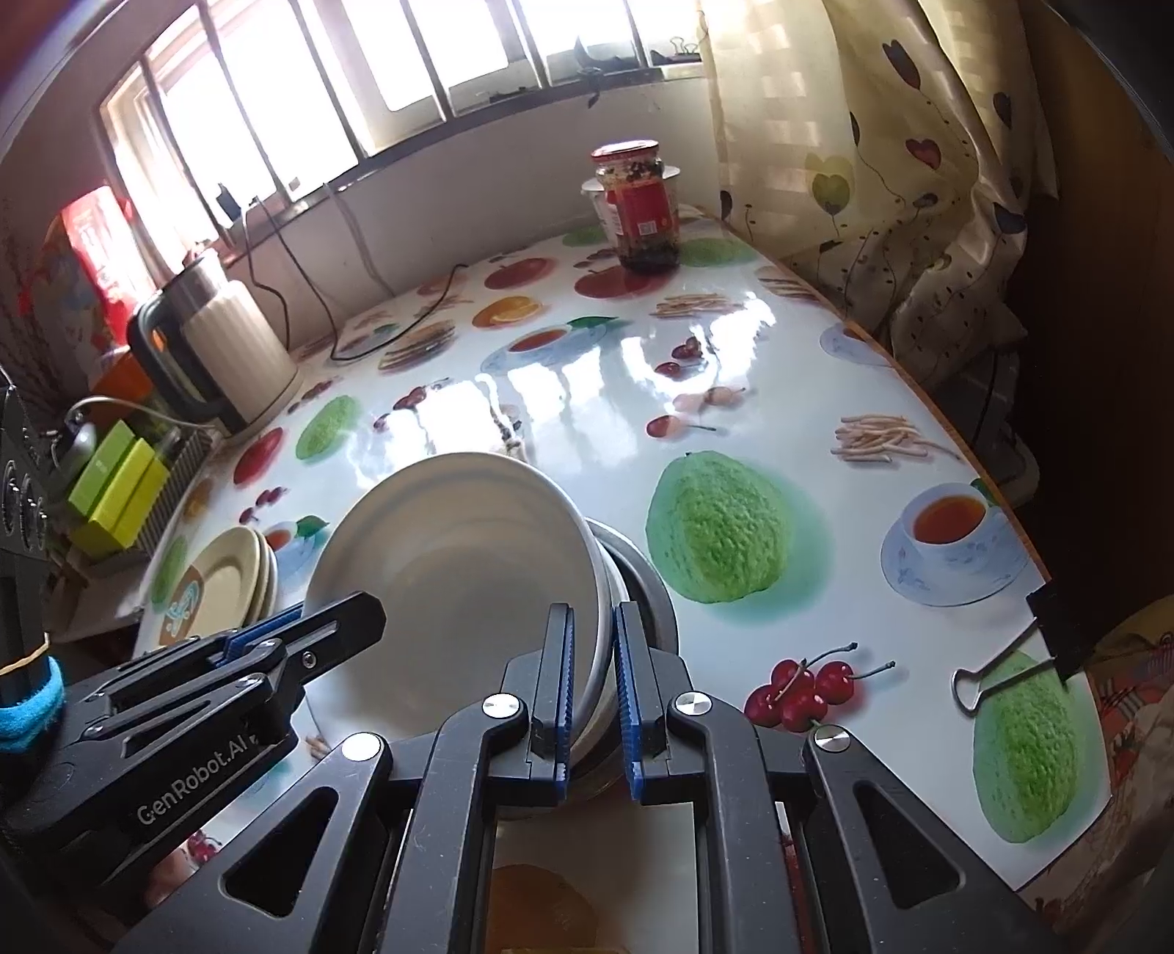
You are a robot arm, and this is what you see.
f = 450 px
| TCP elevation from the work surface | 0.069 m |
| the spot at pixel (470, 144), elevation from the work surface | 0.176 m |
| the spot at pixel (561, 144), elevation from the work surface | 0.132 m |
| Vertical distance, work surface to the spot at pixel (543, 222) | 0.022 m |
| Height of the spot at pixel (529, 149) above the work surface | 0.139 m |
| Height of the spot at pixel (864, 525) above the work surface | 0.000 m |
